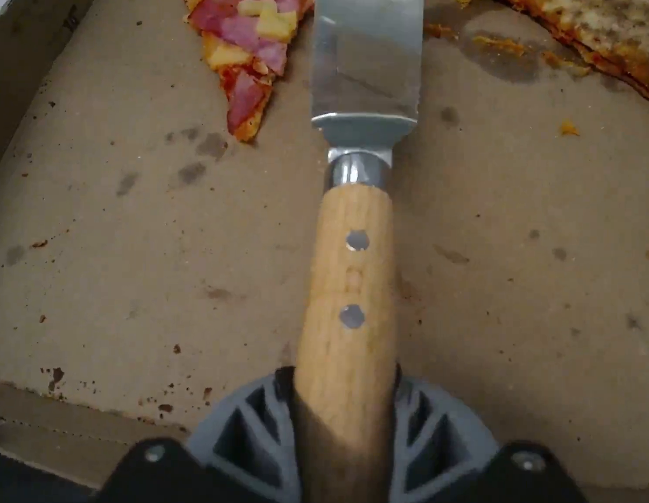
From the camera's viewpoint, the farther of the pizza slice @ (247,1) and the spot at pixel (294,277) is the pizza slice @ (247,1).
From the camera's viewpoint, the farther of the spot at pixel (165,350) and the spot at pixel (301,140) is the spot at pixel (301,140).
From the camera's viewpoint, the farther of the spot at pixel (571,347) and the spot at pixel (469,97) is the spot at pixel (469,97).
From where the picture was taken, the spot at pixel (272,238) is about nineteen centimetres away.
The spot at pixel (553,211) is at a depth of nineteen centimetres.
